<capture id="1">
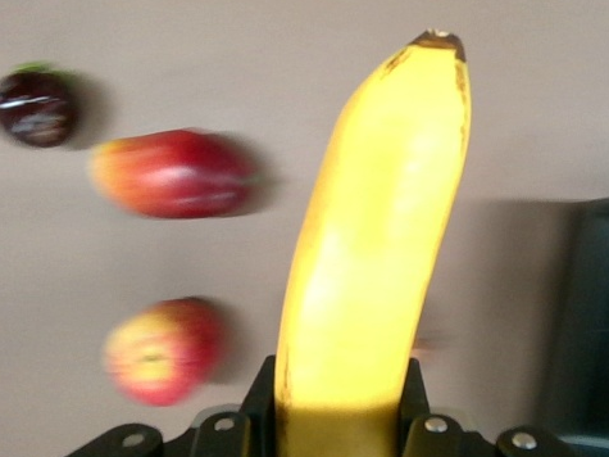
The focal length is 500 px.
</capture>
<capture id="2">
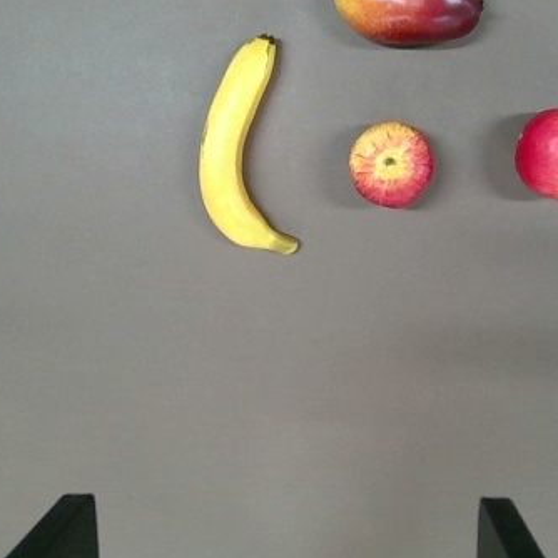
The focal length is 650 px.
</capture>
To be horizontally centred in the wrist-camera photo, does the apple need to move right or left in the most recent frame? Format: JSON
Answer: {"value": "left"}
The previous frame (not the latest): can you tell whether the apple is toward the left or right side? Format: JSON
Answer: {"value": "left"}
